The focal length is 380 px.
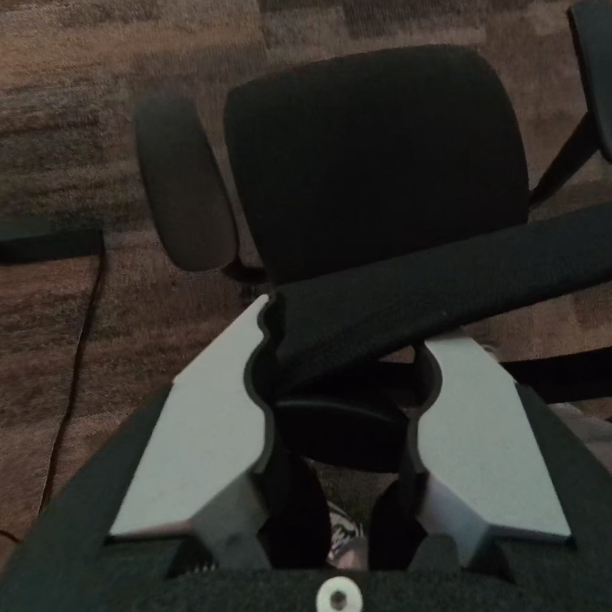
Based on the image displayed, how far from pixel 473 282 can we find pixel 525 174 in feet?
2.140

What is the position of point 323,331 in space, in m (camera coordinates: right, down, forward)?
(0.007, 0.009, 0.126)

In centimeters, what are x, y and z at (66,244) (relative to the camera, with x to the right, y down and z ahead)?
(-63.5, -15.8, 111.6)

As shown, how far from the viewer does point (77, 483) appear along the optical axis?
0.071 metres

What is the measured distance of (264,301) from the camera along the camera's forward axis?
5.13 inches

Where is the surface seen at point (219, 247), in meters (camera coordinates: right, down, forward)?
(-0.104, -0.070, 0.497)

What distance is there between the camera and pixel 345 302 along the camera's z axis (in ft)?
0.452

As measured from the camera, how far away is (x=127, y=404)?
1.068m

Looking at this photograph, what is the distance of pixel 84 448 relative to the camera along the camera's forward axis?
1.051 metres

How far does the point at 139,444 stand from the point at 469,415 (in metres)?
0.070

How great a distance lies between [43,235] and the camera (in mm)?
1121

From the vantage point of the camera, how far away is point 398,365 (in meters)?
0.133

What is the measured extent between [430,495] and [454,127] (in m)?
0.731

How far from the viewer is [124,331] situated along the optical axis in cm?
110.5

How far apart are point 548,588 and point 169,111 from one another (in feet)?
1.850

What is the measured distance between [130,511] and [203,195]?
47.3 centimetres

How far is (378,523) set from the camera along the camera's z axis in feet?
0.626
